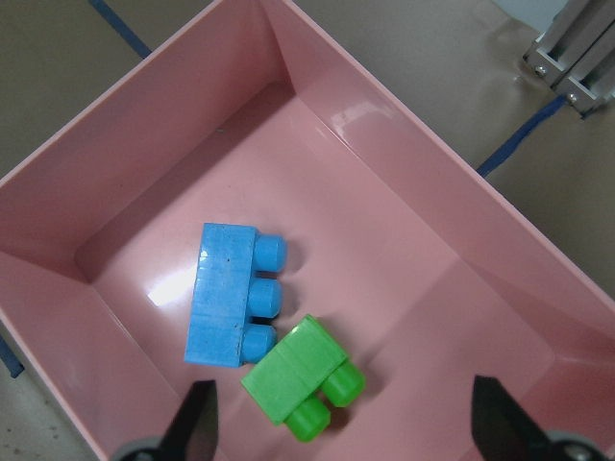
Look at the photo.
- Which side of the fingers is the green block @ 306,362 on, and how far over in m? Tell me briefly.
- For the green block @ 306,362: 0.014 meters to the left.
- Left or right: which way must the jaws travel to line up with the blue block @ 232,295? Answer in a sentence.
- That's left.
- Question for the scene: gripper goes 0.2 meters ahead in its facing direction — is the green block @ 306,362 still beyond it? True or false?
- false
- The blue block @ 232,295: still ahead of the fingertips after they advance 0.2 meters in the direction they face? True or false?
- false
